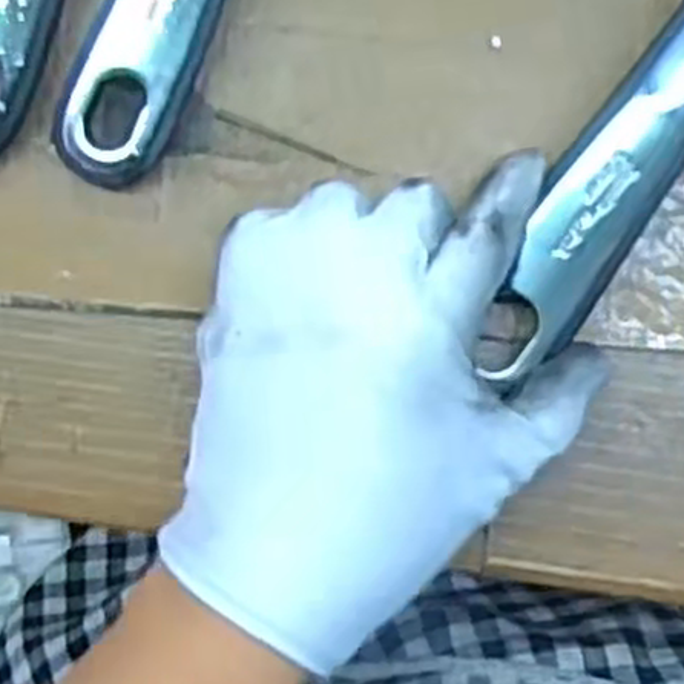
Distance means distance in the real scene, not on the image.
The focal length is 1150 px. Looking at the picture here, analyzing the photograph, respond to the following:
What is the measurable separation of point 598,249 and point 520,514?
0.083 m

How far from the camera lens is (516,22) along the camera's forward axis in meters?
0.353

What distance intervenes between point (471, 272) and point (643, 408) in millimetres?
76

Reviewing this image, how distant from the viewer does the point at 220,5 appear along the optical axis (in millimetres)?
340

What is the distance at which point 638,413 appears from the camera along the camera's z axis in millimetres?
351

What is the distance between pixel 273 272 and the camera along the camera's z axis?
0.320 metres

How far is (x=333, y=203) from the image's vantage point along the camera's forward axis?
32.3cm

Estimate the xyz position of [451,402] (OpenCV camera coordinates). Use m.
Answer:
(0.029, 0.015, 0.304)

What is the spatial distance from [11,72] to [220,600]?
0.536 ft

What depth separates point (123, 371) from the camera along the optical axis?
0.351 m

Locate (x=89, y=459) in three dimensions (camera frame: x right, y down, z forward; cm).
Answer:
(-7.6, 3.5, 35.4)

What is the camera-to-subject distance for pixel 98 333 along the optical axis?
13.77 inches

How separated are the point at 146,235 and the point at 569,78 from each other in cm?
14.0

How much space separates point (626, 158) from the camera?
0.330 meters

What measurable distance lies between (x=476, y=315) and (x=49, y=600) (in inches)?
9.21

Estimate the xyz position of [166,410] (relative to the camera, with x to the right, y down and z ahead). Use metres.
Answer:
(-0.053, 0.020, 0.351)

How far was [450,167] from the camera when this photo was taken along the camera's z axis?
1.160 feet
